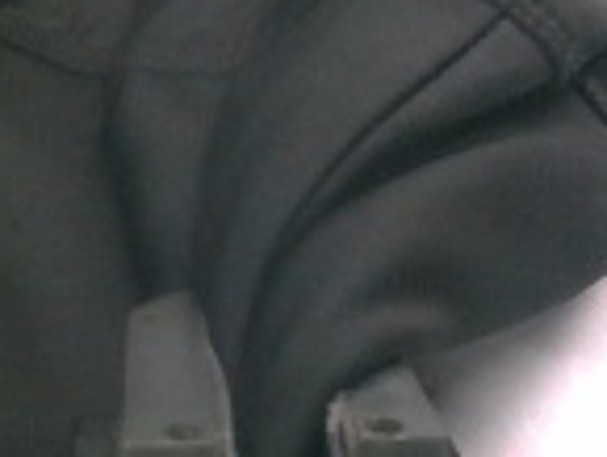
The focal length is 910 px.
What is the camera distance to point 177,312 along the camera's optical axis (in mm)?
116

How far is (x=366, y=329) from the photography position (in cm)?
9.6

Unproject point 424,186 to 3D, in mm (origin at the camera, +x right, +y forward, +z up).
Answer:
(14, 110, 5)

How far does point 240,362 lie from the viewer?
10.1cm

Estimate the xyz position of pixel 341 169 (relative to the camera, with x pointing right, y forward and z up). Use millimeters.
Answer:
(4, 110, 7)

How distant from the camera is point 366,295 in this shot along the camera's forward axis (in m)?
0.098

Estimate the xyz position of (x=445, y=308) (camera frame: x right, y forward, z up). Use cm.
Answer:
(1.6, 10.6, -0.9)

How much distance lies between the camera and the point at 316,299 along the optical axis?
9.9 centimetres

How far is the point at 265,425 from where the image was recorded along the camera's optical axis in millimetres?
92

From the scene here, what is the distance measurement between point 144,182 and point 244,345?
68 mm

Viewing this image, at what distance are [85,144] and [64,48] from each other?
22 millimetres

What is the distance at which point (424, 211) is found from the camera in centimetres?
10.7

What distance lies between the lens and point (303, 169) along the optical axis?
0.113 metres

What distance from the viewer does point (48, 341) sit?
158mm
